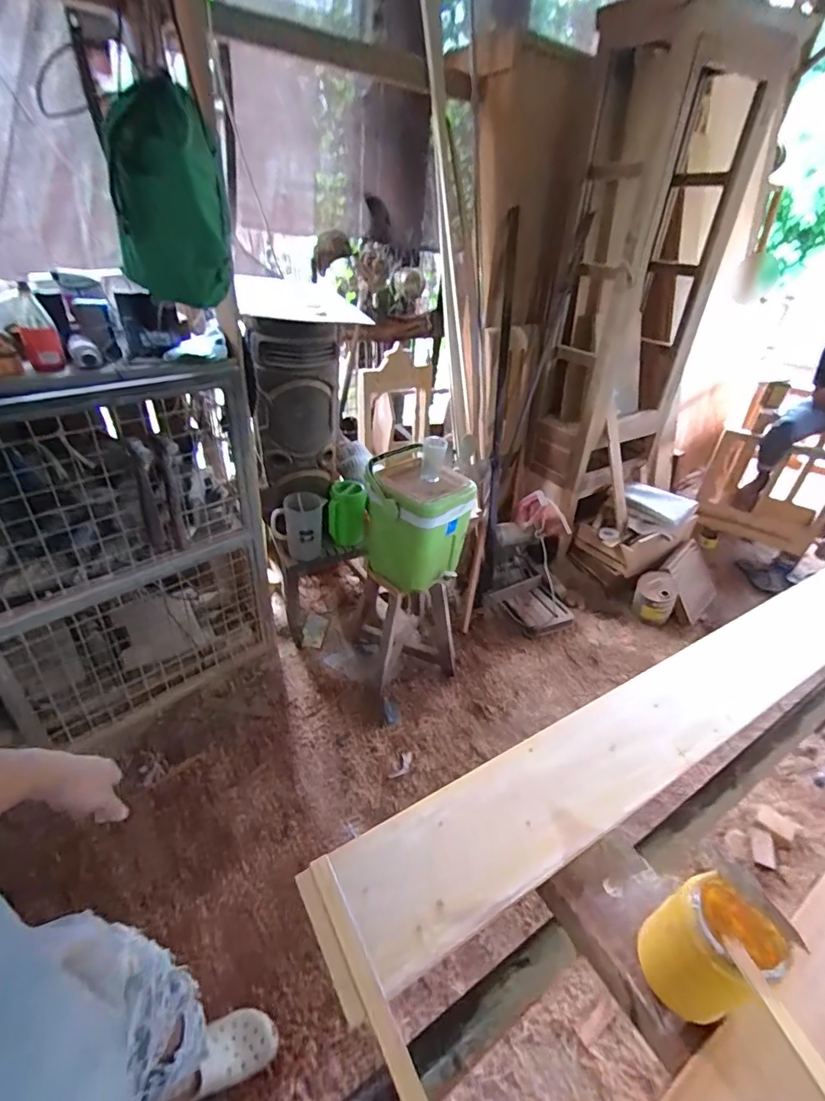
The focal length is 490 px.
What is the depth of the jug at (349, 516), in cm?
180.9
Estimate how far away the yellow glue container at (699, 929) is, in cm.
50.9
